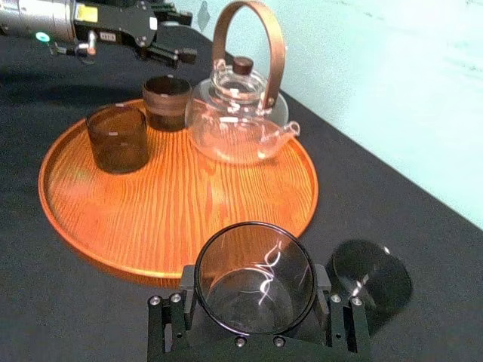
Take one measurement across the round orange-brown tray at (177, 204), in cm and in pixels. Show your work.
Actual size ≈ 28.5 cm
Edge pixels: (38, 194), (311, 219)
Size in pixels = √((311 − 38)² + (219 − 194)²) = 274 px
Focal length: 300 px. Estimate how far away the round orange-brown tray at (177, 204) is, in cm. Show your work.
Depth = focal length × actual size ÷ size in pixels = 300 × 28.5 ÷ 274 = 31.2 cm
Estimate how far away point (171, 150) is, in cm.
41.3
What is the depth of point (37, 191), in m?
0.326
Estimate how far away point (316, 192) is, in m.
0.361
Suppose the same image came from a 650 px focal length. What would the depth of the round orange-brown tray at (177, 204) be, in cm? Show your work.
Depth = focal length × actual size ÷ size in pixels = 650 × 28.5 ÷ 274 = 67.6 cm
